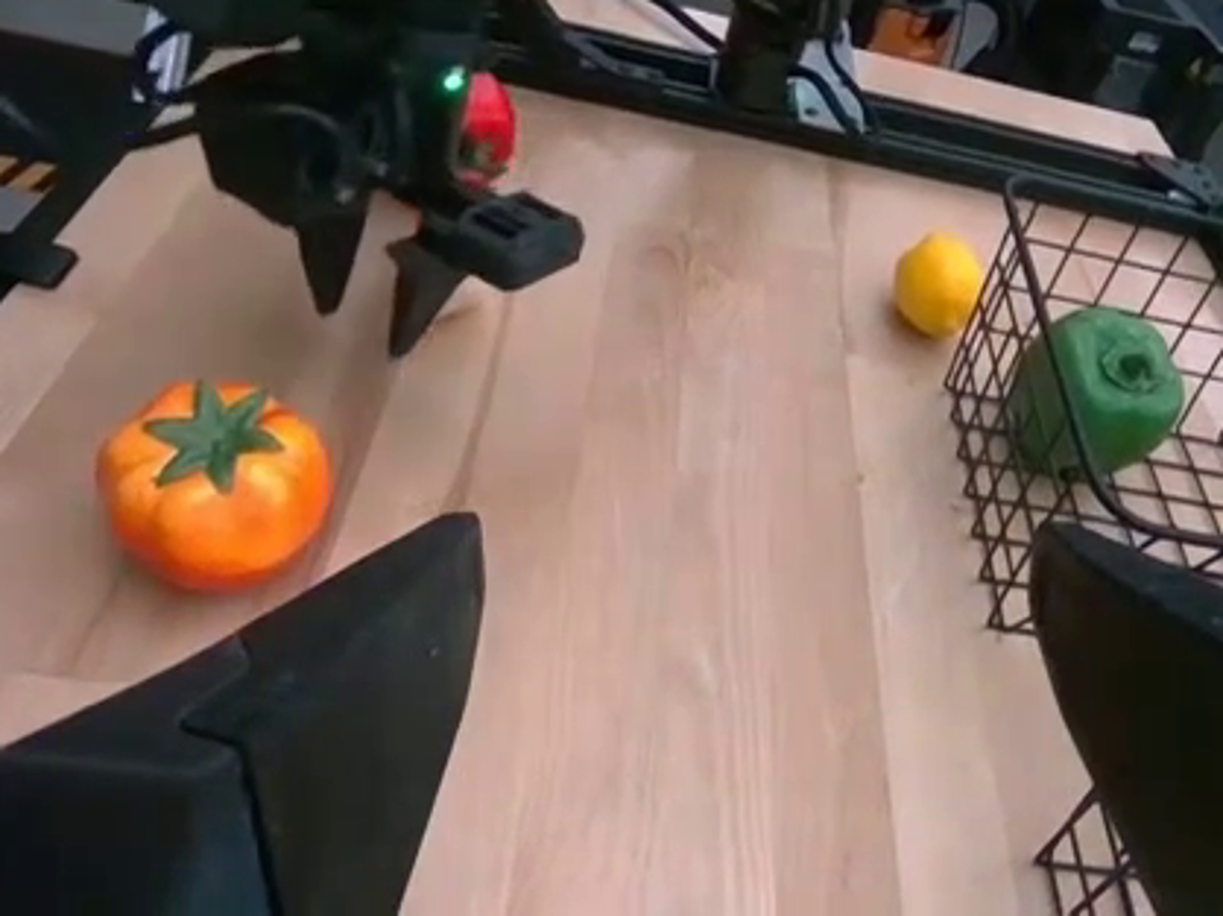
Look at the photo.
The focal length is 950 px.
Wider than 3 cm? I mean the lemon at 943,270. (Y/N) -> Y
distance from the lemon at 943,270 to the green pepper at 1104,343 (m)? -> 0.106
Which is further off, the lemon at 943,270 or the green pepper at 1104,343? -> lemon
